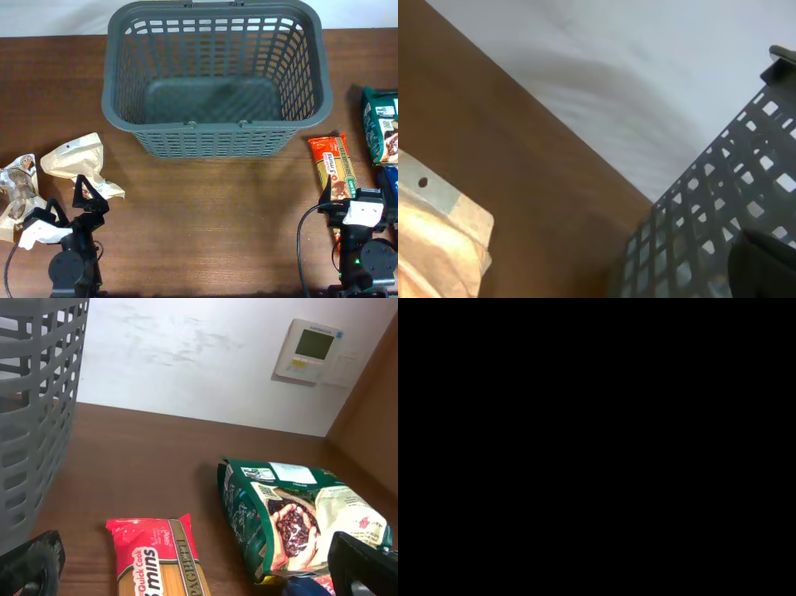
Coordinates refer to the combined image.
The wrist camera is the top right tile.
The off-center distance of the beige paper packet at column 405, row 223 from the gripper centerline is 9.3 cm to the left.
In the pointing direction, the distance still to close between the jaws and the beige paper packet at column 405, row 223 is 12.3 cm.
